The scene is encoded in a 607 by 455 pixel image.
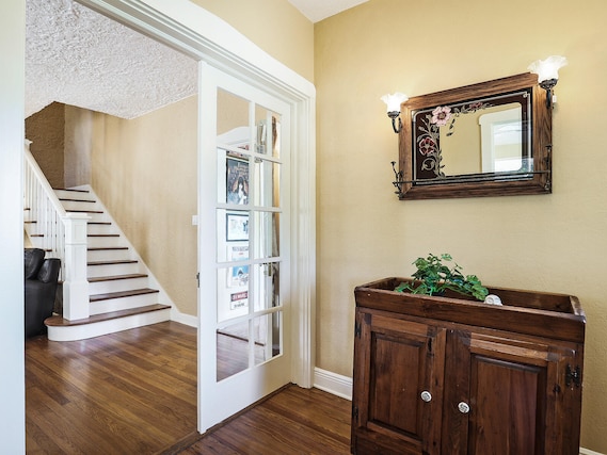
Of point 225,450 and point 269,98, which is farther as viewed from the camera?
point 269,98

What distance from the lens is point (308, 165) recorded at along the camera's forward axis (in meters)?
2.35

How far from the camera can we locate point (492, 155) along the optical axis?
1742 millimetres

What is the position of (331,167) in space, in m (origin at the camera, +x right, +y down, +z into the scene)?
(0.20, -0.43, 2.37)

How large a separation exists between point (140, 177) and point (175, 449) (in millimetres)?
3772

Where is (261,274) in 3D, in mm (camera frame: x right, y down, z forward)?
(-281, 315, 2196)

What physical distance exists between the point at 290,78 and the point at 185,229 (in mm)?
2411

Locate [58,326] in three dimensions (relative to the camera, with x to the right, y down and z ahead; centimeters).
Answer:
(-245, 99, 322)

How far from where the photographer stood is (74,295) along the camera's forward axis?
338 centimetres

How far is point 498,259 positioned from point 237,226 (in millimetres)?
1482

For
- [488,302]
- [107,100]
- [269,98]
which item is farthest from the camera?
[107,100]

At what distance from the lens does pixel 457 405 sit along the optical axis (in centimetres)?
136

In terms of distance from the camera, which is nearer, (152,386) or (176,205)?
(152,386)

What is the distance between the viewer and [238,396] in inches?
78.8

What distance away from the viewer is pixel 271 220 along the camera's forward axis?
2.26 metres

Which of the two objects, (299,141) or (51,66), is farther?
(51,66)

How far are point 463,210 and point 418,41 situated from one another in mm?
1070

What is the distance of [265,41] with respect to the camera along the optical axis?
6.70ft

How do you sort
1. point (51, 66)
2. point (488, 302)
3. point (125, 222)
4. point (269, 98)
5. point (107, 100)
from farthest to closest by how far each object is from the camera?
point (125, 222) > point (107, 100) > point (51, 66) > point (269, 98) > point (488, 302)

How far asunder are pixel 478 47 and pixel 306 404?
2.38 metres

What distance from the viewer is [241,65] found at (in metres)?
1.88

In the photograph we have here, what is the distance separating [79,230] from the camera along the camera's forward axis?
11.4ft

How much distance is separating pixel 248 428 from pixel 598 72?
253 centimetres
